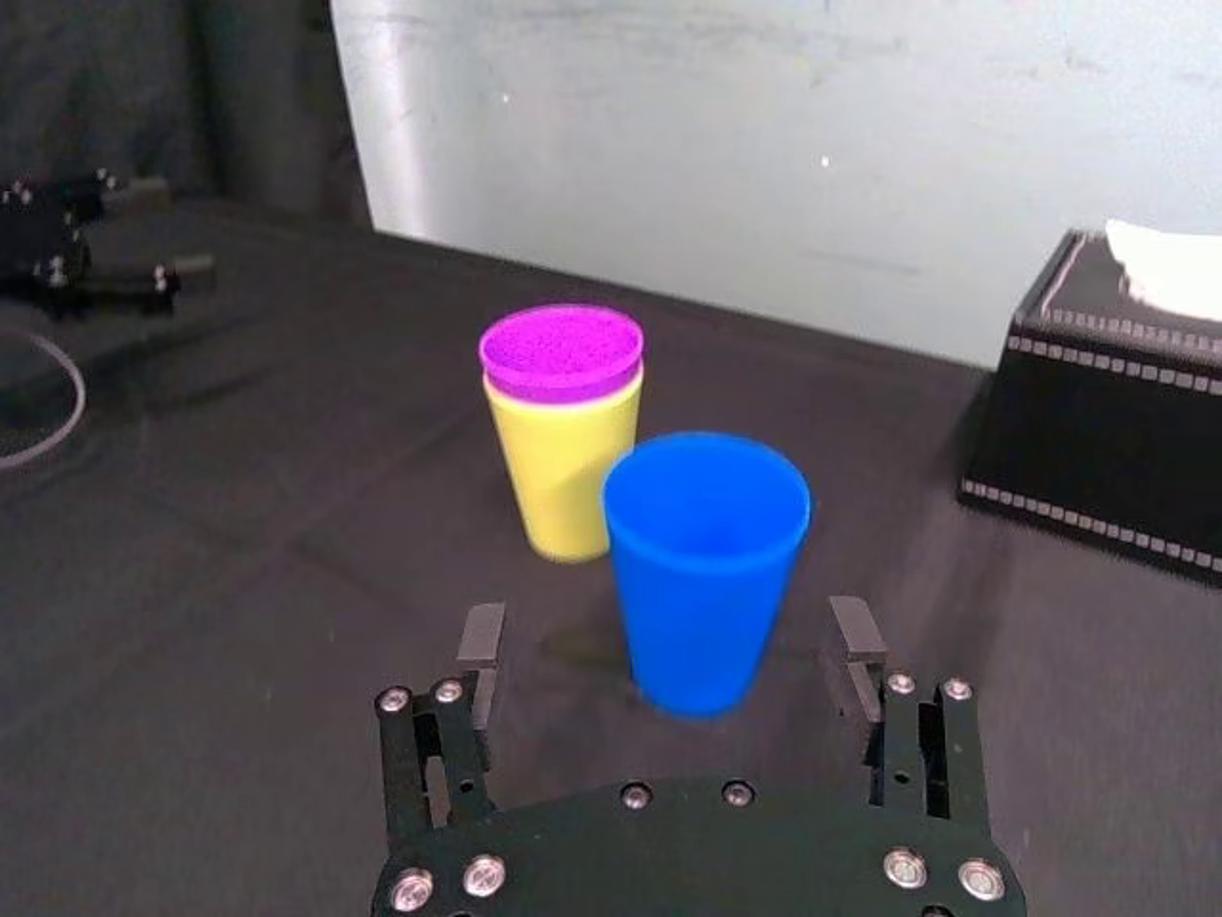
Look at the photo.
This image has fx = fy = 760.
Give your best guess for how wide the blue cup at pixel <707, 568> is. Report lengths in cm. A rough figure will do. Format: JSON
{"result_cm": 5}
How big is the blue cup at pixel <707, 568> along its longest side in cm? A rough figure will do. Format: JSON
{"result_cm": 9}
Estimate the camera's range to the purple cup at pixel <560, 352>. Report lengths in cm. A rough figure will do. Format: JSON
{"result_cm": 32}
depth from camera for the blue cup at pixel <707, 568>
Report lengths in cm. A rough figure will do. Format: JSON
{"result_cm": 20}
